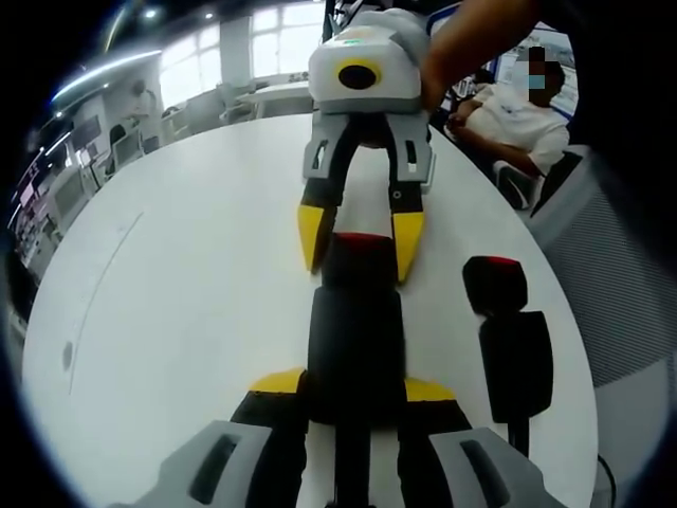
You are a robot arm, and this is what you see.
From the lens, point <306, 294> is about 16.2 centimetres away.
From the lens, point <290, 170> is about 28.1 centimetres away.
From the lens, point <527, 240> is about 21.7 centimetres away.
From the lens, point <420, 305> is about 15.9 centimetres away.
